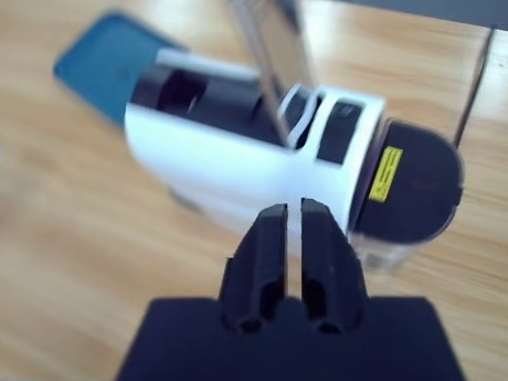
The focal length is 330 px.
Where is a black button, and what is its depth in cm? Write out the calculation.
Pixel: (346, 113)
Edge pixels: (327, 161), (349, 103)
Size in pixels = sqrt((349 - 327)^2 + (161 - 103)^2) = 62 px
Real size: about 4.3 cm
Distance = focal length * real size / size in pixels = 330 * 4.3 / 62 = 22.9 cm
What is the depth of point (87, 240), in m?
0.474
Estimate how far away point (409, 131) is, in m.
0.268
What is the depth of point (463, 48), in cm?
48.3
